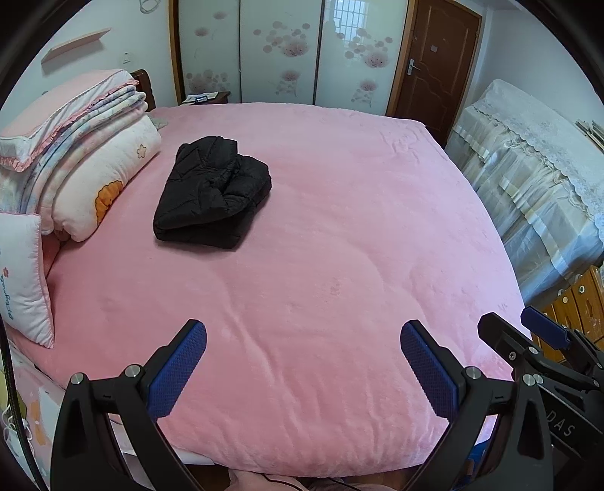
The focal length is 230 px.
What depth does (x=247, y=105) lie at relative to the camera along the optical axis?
1242 mm

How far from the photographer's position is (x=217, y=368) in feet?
1.244

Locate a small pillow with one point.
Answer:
(23, 280)

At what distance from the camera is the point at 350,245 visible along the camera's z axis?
570mm

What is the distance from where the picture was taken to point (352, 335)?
1.424ft

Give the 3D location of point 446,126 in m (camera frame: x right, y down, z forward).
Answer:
(1.816, -1.612, 2.167)

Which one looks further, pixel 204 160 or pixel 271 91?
pixel 271 91

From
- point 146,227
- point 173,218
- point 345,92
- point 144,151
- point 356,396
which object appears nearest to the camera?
point 356,396

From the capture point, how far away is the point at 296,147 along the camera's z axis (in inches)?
34.63

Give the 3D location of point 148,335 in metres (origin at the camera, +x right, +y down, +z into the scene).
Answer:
(-0.325, 0.172, 0.401)

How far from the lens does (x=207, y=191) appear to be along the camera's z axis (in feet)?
1.437

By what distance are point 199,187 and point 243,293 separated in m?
0.249

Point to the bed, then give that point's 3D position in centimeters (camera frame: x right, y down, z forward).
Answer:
(340, 264), at (9.1, 2.1, 53.2)

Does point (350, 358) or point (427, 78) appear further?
point (427, 78)

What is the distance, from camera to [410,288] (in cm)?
50.2

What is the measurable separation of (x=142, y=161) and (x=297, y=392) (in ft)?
3.257

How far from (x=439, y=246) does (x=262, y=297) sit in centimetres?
50.1

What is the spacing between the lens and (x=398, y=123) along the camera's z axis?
1180 mm

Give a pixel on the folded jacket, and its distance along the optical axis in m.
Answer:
[213,193], 0.433 m

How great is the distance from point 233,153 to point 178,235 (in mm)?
238
